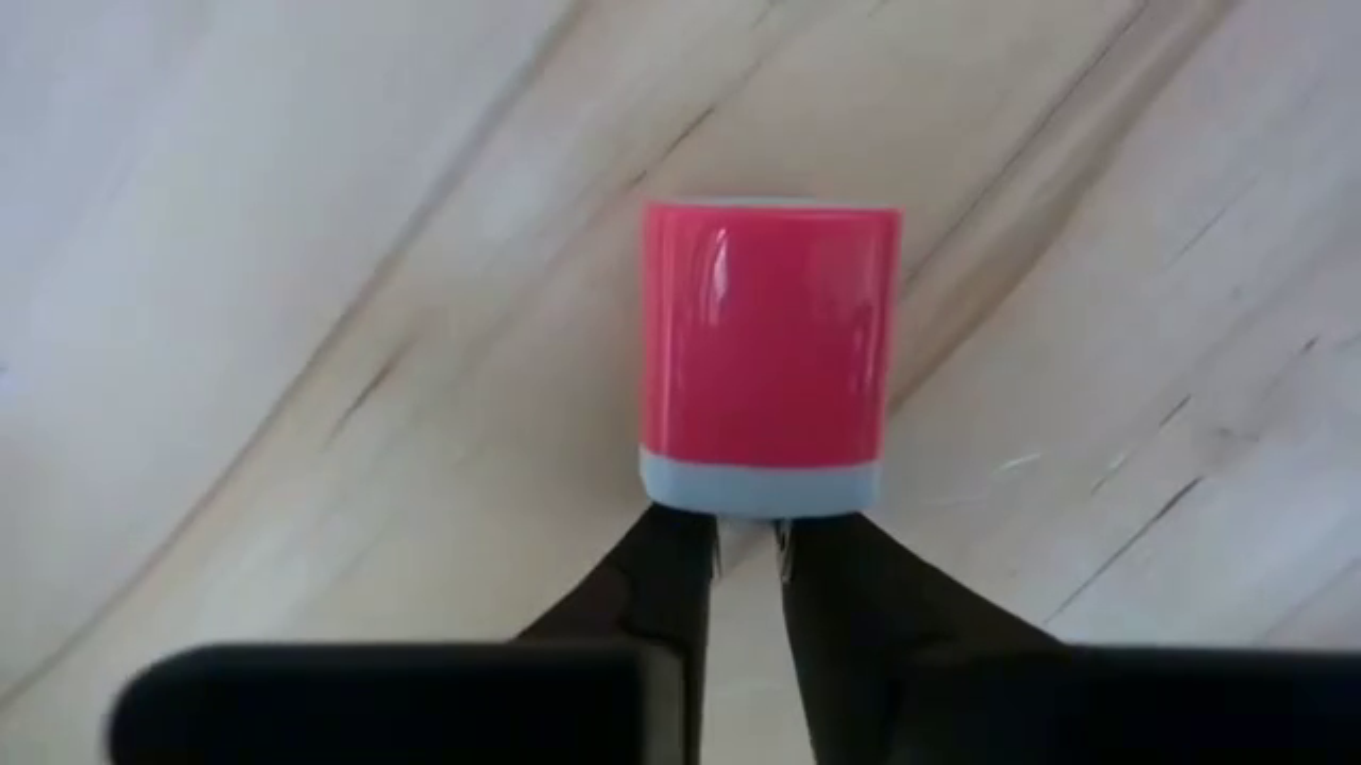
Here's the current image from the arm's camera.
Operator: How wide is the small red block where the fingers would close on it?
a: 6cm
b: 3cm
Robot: b: 3cm
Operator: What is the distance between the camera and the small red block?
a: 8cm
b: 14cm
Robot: a: 8cm
